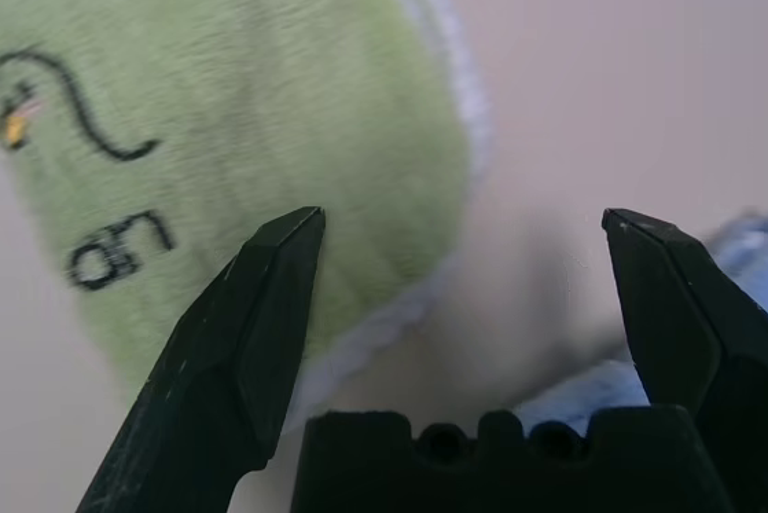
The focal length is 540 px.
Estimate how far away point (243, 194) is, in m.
0.13
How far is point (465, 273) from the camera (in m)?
0.15
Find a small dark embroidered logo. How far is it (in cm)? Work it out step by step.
Location: (102, 262)
Edges: (106, 227), (130, 275)
Size in the image = √((130 − 106)² + (275 − 227)²) = 54 px
Actual size ≈ 1.2 cm
Depth = focal length × actual size / size in the image = 540 × 1.2 / 54 = 12.0 cm
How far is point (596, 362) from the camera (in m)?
0.17
